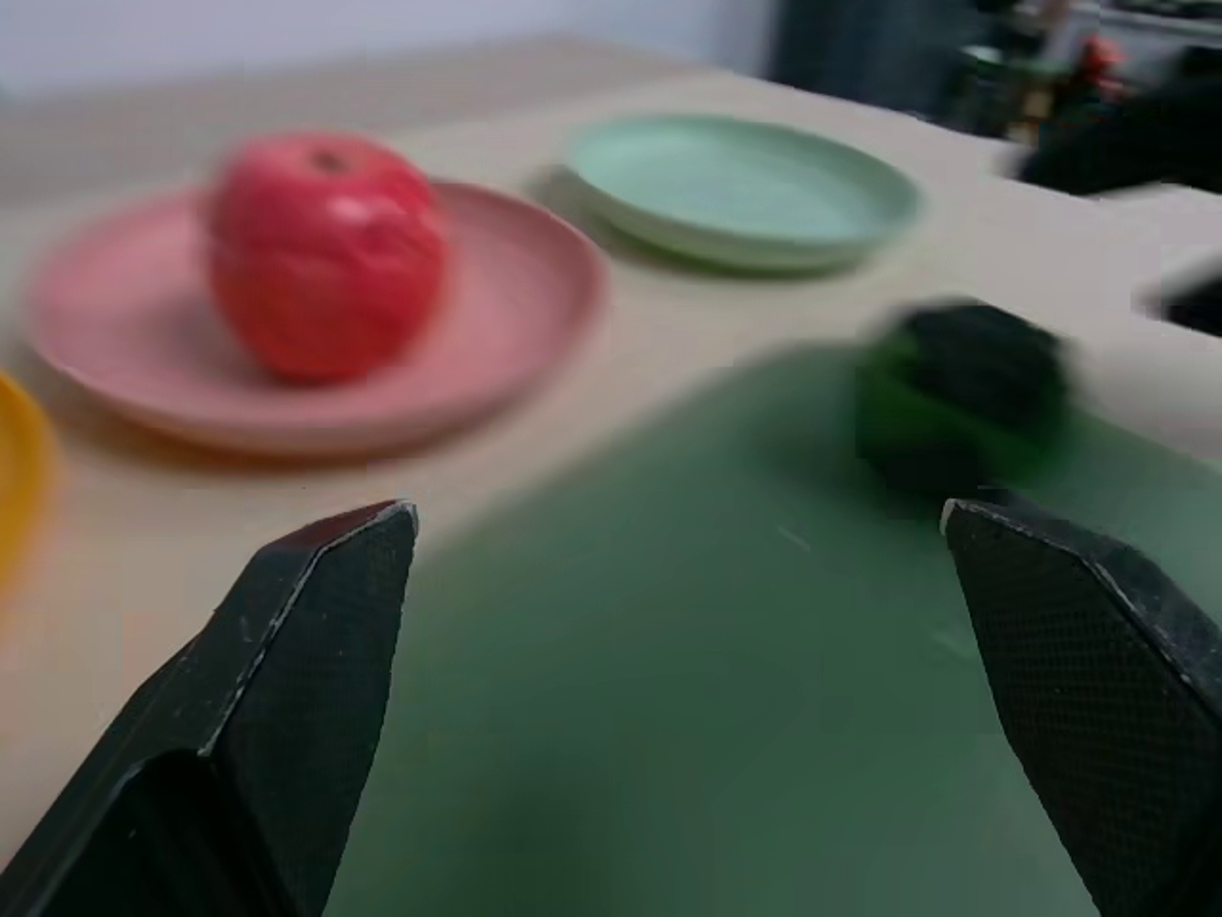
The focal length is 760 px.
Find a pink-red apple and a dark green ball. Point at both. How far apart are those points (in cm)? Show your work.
Pink-red apple: at (325, 220), depth ≈ 21.2 cm
Dark green ball: at (961, 402), depth ≈ 19.8 cm
Gap in the image plane ≈ 18.1 cm
Depth gap = 21.2 − 19.8 = 1.4 cm
Distance = √(gap in the image plane² + depth gap²) = √(18.1² + 1.4²) = 18.2 cm
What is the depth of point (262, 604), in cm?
6.6
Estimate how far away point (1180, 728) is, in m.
0.060
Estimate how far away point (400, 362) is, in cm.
26.2
